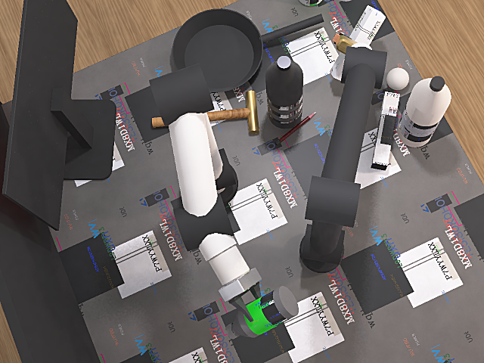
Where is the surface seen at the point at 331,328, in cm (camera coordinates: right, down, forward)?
(21.4, 35.2, 177.0)

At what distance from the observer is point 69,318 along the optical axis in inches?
65.90

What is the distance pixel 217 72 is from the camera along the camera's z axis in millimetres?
1964

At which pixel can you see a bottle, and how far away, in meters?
(423, 111), 1.655 meters

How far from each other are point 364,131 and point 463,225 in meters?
0.501

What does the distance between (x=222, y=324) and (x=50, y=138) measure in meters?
0.599

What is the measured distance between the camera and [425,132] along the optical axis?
177.2cm

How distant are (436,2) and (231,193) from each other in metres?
1.382

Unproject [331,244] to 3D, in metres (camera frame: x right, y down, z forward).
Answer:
(0.192, 0.135, 1.588)

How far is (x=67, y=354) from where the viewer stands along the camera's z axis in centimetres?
153.1

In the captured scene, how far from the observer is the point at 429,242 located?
5.941ft

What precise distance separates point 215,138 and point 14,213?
555 millimetres

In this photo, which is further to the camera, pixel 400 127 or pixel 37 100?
pixel 400 127

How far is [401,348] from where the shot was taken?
1.747m

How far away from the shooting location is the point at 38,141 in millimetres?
1588

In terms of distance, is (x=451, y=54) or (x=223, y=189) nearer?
(x=223, y=189)

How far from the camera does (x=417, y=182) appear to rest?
1853 millimetres

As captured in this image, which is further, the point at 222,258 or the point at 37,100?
the point at 37,100
